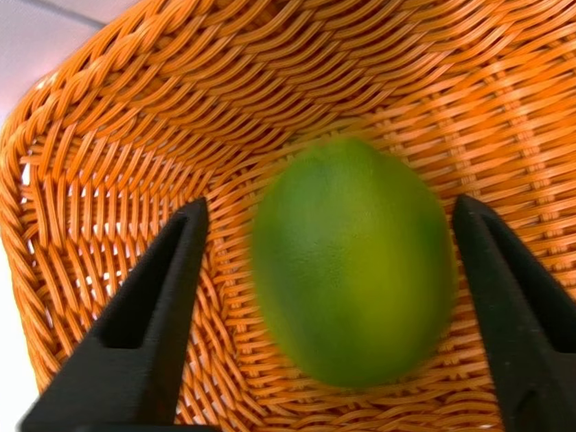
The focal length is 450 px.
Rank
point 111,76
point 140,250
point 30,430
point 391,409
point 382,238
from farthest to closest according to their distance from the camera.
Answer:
1. point 140,250
2. point 391,409
3. point 111,76
4. point 382,238
5. point 30,430

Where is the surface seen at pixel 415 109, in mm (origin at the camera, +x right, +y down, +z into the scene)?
(51, -42, 177)

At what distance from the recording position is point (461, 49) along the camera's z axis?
159 mm

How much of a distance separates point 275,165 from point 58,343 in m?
0.116

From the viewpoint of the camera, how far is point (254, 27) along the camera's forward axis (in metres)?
0.142

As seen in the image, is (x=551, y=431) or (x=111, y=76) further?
(x=111, y=76)

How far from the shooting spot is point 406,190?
0.451 ft

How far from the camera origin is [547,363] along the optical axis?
7.2cm

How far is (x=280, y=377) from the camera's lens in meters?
0.209

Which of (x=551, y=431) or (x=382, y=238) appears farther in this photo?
(x=382, y=238)

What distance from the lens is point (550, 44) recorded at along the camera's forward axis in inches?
6.05

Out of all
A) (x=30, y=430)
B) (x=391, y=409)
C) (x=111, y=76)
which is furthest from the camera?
(x=391, y=409)

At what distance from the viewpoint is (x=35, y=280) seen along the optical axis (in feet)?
0.565

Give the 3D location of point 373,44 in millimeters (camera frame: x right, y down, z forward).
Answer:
(30, -59, 155)

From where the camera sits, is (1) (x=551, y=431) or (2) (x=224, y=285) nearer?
(1) (x=551, y=431)

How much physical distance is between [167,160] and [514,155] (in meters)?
0.143

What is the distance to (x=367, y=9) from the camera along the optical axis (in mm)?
141

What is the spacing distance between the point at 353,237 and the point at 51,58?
0.123 metres

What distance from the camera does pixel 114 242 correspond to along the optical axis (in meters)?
0.196

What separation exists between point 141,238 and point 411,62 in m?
0.138

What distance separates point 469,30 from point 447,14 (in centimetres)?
1.2

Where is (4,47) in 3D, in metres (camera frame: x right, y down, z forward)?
(-0.093, -0.055, 0.147)

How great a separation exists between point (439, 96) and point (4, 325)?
354 mm
